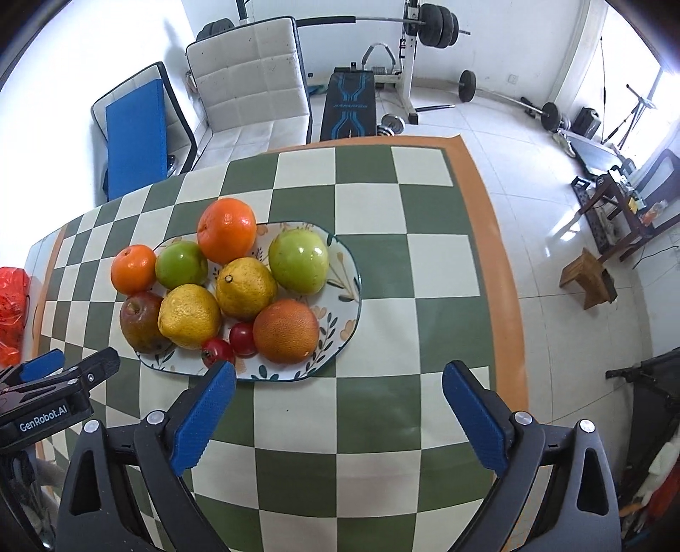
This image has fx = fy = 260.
the reddish-orange fruit at pixel (287, 328) width: 52 mm
more distant of the reddish-orange fruit at pixel (287, 328) / the oval white plate: The oval white plate
